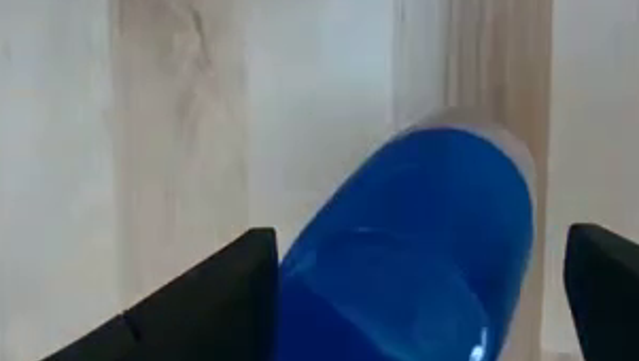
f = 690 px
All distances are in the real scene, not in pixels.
dist the point at x=361, y=60 to the point at x=3, y=162:
12.2 cm.
which farther the point at x=635, y=323 or the point at x=107, y=266:
The point at x=107, y=266.
nearer to lens (the point at x=3, y=162 / the point at x=563, y=139):
The point at x=563, y=139.
depth at the point at x=226, y=162:
21.0 cm.
depth order the point at x=294, y=277 vs the point at x=361, y=60 - farther:
The point at x=361, y=60.
